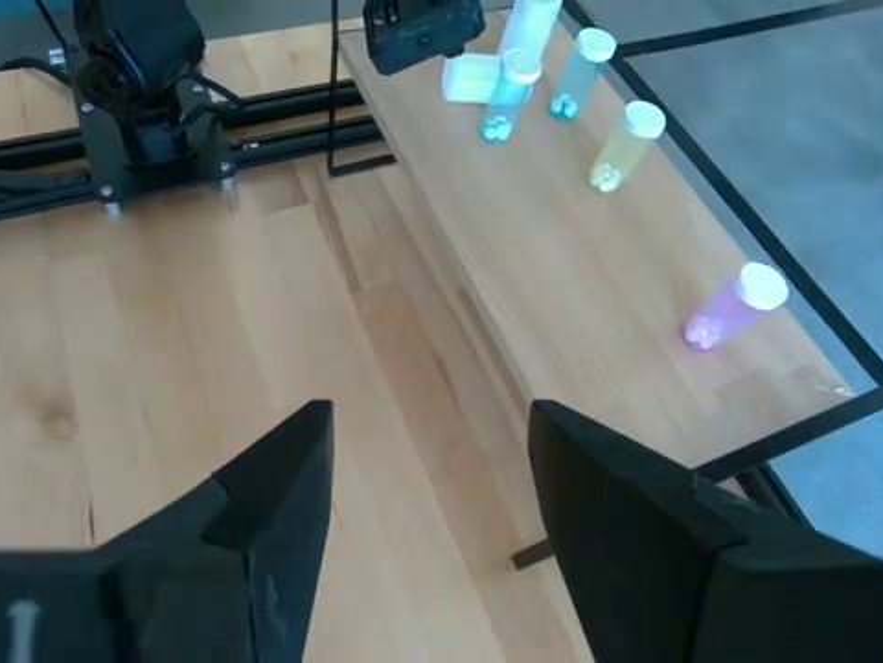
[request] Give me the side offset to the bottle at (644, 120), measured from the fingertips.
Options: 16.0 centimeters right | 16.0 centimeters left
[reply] 16.0 centimeters right
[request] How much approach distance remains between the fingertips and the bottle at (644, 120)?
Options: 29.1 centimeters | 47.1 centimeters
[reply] 29.1 centimeters
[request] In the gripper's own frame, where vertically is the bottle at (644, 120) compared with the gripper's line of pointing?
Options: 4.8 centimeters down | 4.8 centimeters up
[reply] 4.8 centimeters up
